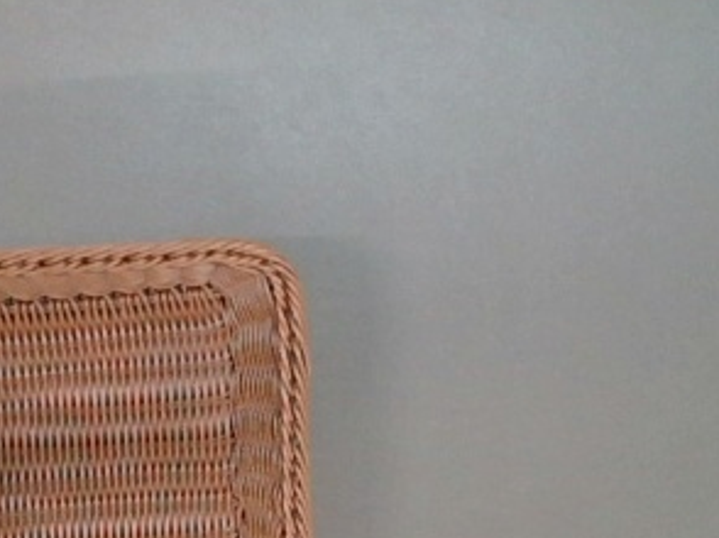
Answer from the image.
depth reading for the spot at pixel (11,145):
53.1 cm
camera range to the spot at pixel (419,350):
59.1 cm
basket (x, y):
(91,531)
